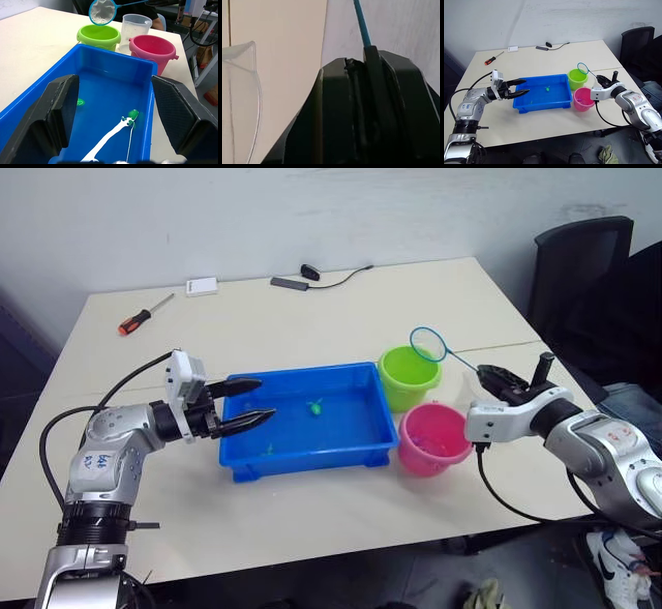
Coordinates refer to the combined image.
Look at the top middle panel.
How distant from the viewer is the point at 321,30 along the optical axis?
1.766 ft

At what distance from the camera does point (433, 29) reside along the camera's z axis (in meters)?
0.610

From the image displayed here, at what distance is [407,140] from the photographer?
6.0 centimetres

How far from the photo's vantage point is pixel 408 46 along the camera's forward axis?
633mm

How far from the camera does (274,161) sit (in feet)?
0.215

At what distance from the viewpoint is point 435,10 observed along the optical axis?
0.599m

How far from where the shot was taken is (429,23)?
609mm

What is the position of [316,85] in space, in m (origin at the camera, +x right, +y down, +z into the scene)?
(-0.003, 0.001, 0.076)

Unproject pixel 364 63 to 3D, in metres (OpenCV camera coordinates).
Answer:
(0.009, -0.005, 0.083)

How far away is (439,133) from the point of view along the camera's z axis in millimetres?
61

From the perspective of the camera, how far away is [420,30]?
61.8cm
